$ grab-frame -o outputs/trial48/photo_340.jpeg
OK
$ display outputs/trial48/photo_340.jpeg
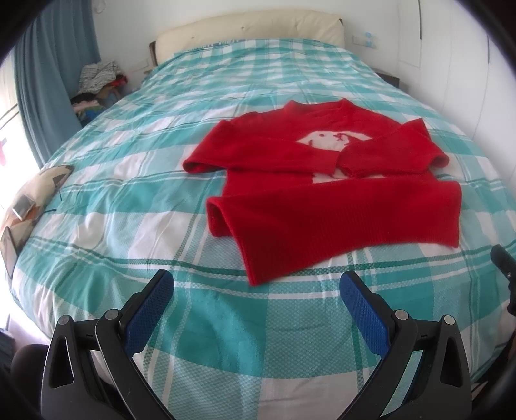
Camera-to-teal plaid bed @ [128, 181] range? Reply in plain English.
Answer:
Around 31.3 centimetres.
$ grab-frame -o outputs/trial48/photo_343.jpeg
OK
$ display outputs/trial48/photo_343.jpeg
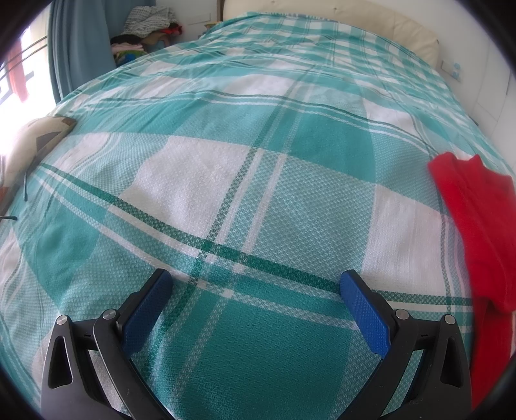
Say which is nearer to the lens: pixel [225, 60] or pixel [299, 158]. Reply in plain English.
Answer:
Should be pixel [299, 158].
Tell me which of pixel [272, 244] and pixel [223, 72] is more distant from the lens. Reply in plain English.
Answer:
It's pixel [223, 72].
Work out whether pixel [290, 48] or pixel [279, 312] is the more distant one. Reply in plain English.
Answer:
Pixel [290, 48].
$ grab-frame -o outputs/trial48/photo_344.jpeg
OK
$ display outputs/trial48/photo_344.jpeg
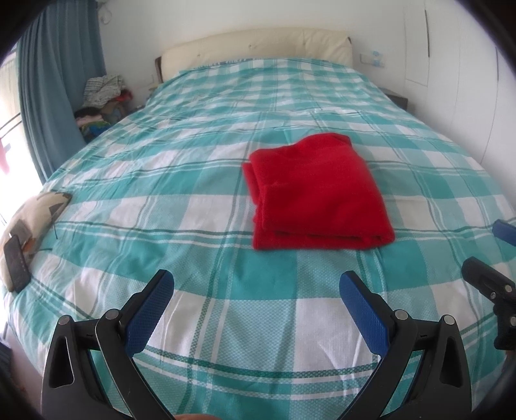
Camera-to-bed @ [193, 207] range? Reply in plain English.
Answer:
About 31.0 centimetres from the camera.
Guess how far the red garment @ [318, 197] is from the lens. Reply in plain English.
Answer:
It's roughly 24.3 centimetres from the lens.
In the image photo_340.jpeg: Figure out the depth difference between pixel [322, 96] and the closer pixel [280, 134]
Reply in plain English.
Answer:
13.7 centimetres more distance.
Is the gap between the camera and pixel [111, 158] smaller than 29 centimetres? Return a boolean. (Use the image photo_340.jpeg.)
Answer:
false
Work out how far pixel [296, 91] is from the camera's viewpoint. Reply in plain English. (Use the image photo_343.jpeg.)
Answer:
Roughly 19.9 centimetres from the viewpoint.
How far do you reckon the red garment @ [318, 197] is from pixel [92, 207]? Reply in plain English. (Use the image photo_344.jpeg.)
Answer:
It's about 47.3 centimetres.
